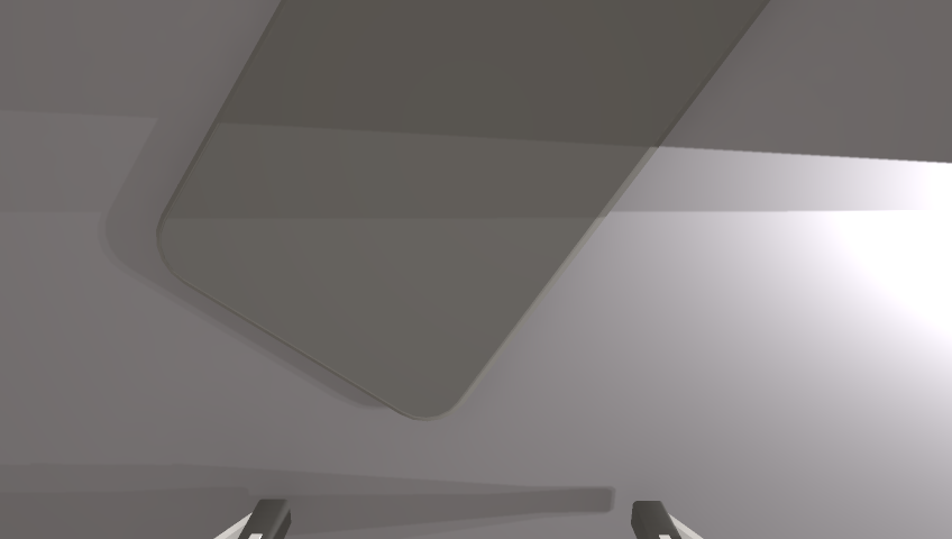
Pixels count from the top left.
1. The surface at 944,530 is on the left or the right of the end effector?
Right
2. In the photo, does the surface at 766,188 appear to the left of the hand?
No
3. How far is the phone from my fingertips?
About 8.4 centimetres
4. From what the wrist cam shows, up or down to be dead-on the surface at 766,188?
Up
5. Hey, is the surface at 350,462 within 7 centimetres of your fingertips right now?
Yes
